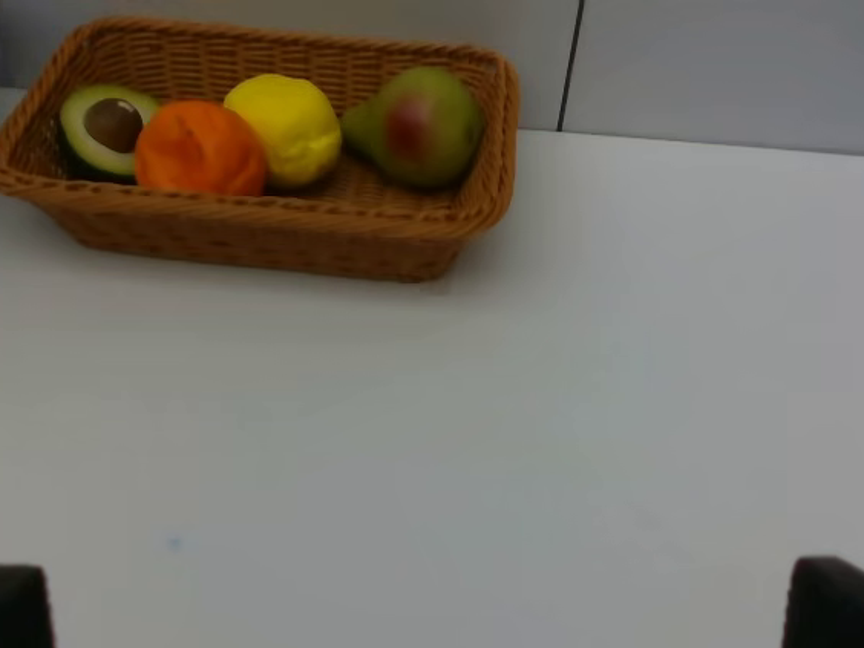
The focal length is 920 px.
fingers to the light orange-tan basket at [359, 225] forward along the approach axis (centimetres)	36.6
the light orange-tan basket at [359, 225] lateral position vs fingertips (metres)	0.020 to the left
